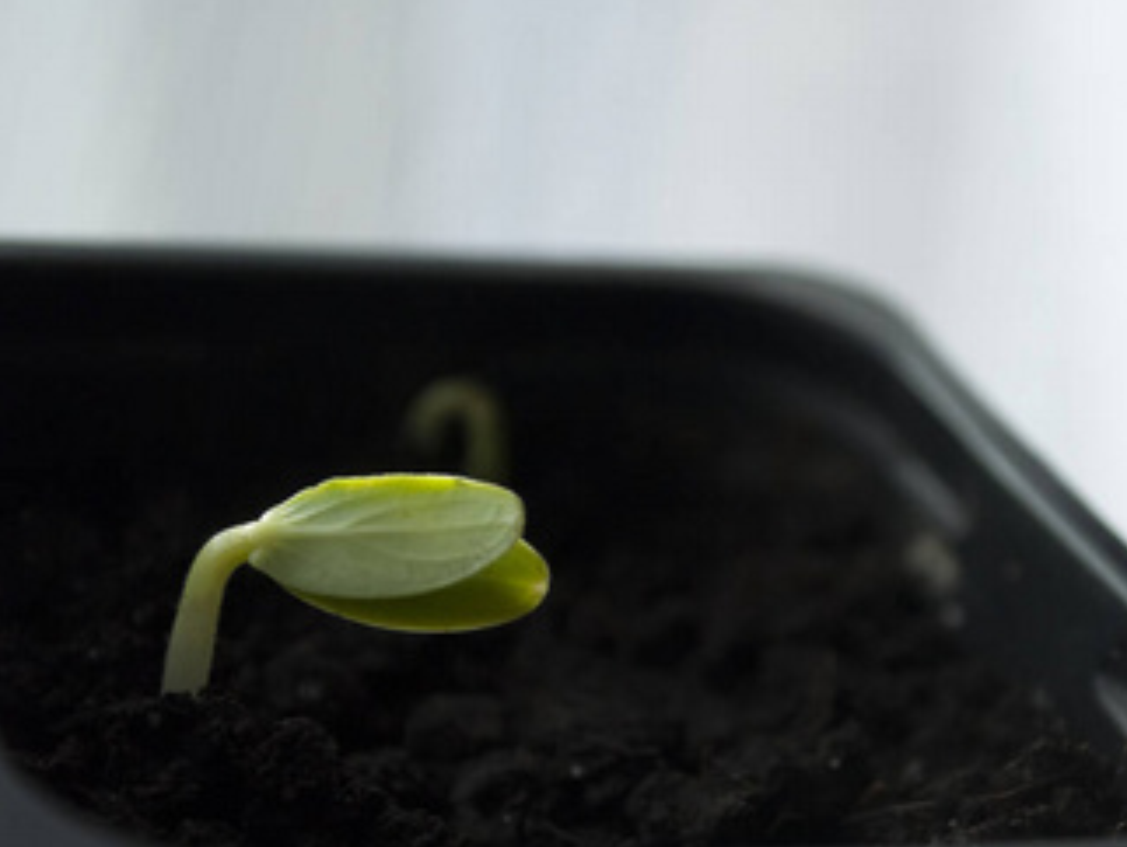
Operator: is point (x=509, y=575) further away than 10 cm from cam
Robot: yes
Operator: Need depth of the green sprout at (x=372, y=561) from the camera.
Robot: 22.0 cm
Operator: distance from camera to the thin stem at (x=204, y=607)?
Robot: 22.3 cm
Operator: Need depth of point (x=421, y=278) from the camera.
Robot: 29.0 cm
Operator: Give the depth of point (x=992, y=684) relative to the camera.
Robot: 26.1 cm
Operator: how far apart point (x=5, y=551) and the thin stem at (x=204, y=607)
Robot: 3.4 cm
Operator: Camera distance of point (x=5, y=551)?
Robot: 25.1 cm
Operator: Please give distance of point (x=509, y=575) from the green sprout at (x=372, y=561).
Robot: 0.9 cm
